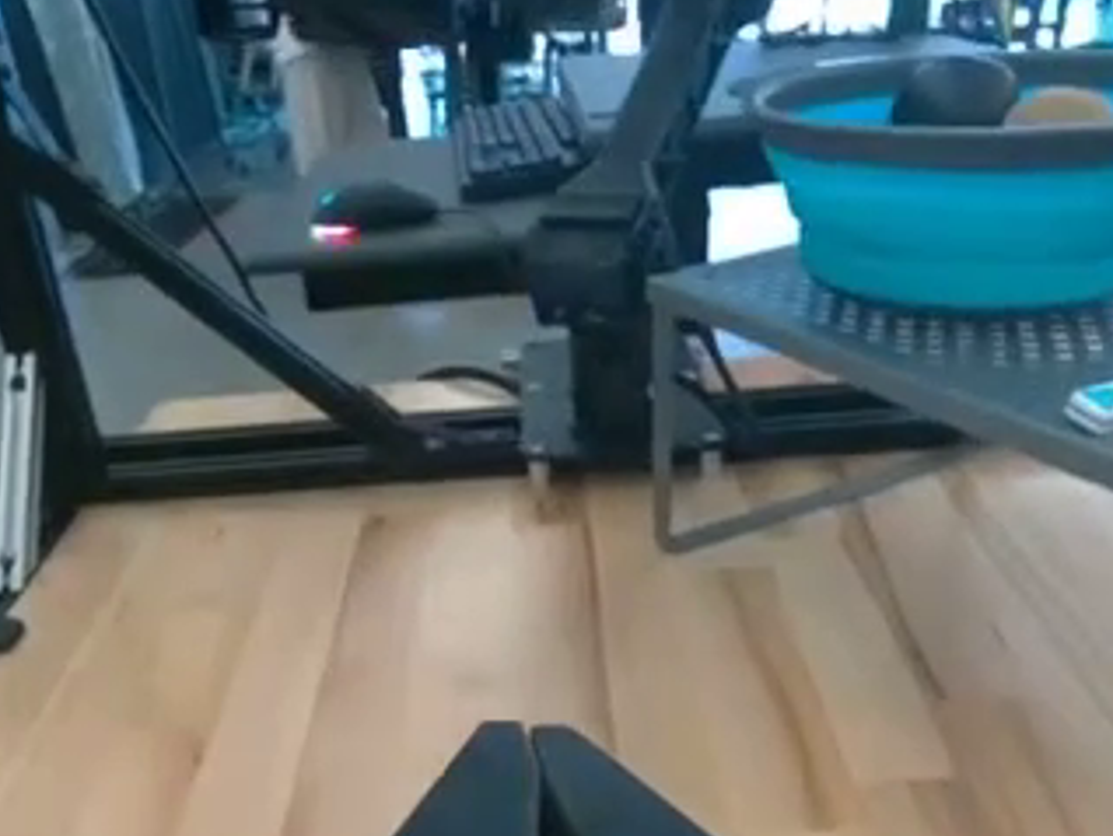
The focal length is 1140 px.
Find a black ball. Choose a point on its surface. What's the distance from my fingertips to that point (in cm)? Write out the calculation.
Where the fingertips would meet: pixel (547, 767), depth ≈ 10.9 cm
Black ball: pixel (960, 89), depth ≈ 49.7 cm
Forward = object depth − fingertip depth = 49.7 − 10.9 = 38.8 cm
Right of the fingertips ≈ 22.0 cm
Down from the fingertips ≈ -23.2 cm
Distance = √(forward² + right² + down²) = √(38.8² + 22.0² + (-23.2)²) = 50.3 cm
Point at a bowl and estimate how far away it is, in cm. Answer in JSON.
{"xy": [960, 218], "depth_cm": 41.4}
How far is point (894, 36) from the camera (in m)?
1.37
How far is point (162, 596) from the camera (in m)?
0.64
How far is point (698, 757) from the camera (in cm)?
47.7
